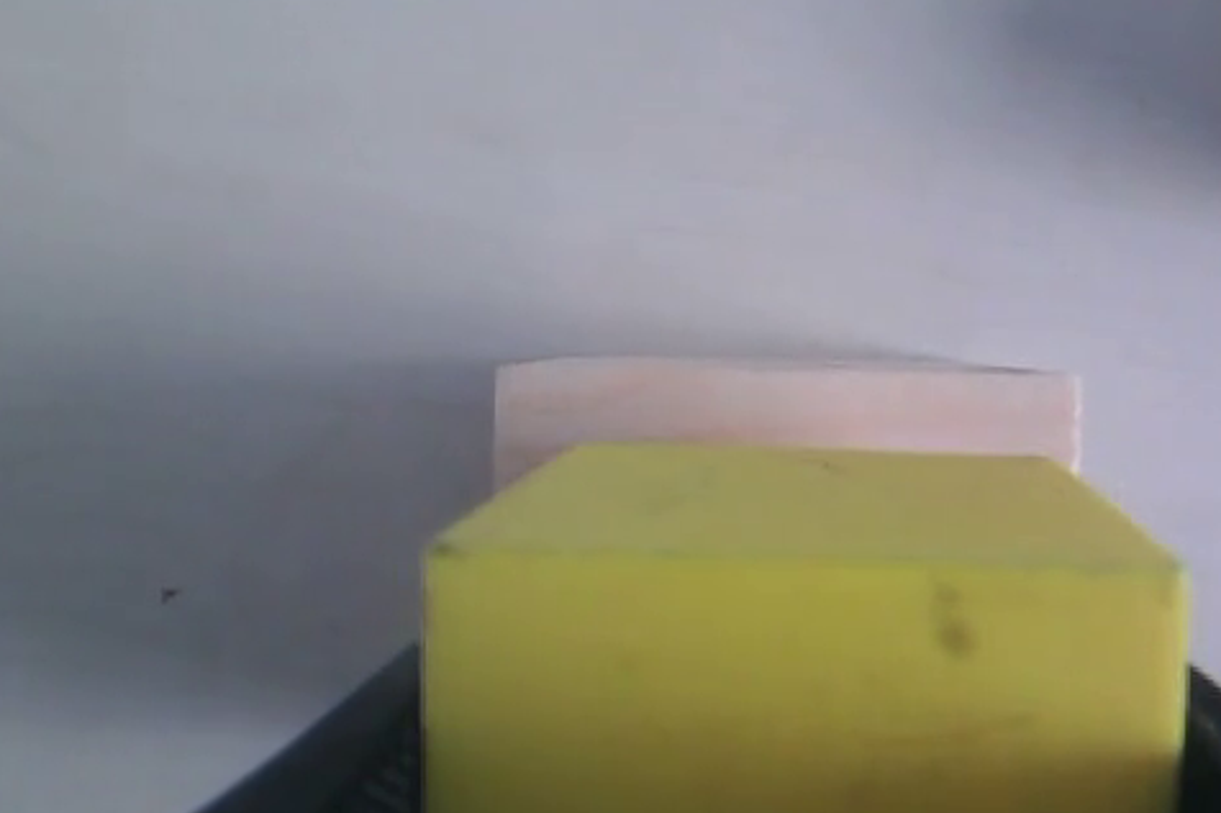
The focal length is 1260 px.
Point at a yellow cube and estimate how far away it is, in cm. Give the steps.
Location: (806, 732)
Edges: (427, 761), (1176, 761)
Span in pixels = 1176 - 427 = 749 px
Physical span ≈ 5.8 cm
Distance from the camera = focal length × physical span / span in pixels = 1260 × 5.8 / 749 = 9.8 cm
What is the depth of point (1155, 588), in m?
0.10
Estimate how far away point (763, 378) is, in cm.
17.1
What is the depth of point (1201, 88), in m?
0.25
